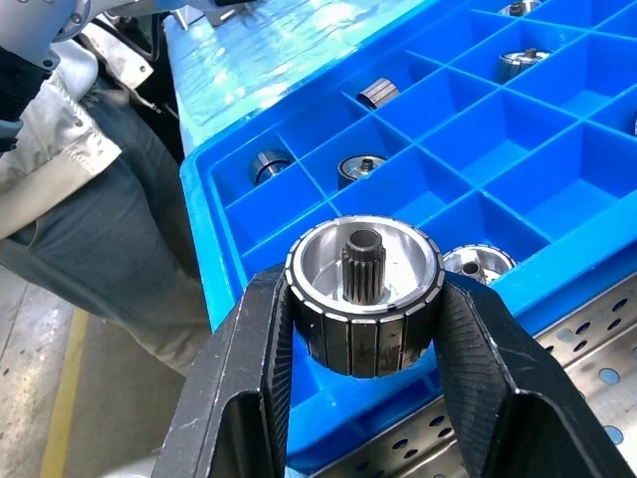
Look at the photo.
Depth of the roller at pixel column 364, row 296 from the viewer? That's 0.085 m.
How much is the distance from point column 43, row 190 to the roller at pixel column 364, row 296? About 0.491 m, straight-line.
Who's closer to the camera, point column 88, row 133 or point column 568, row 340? That's point column 568, row 340.
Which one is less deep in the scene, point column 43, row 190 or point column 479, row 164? point column 479, row 164
